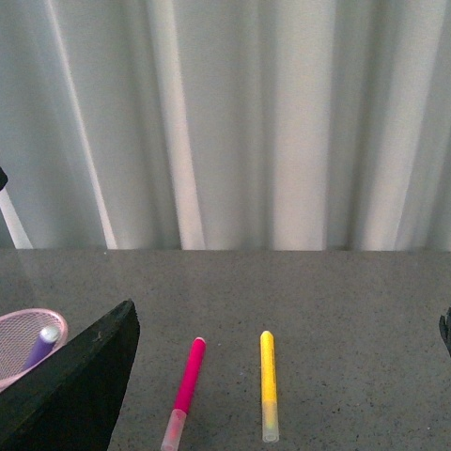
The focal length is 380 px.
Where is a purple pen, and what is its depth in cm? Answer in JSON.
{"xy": [49, 335], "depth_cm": 33.8}
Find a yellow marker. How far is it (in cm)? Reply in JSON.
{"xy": [268, 359], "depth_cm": 42.6}
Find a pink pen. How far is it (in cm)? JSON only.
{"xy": [196, 352], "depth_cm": 44.1}
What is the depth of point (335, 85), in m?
0.523
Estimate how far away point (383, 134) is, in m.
0.564
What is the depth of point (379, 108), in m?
0.556
